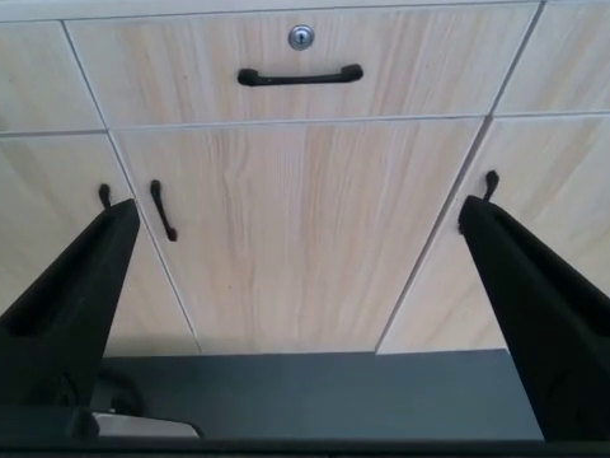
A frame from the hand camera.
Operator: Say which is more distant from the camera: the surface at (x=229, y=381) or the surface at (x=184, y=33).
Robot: surface at (x=229, y=381)
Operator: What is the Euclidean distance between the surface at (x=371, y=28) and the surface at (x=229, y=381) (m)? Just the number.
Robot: 0.955
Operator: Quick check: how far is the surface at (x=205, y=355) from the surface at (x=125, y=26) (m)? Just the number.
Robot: 0.917
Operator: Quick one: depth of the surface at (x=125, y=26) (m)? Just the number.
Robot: 0.383
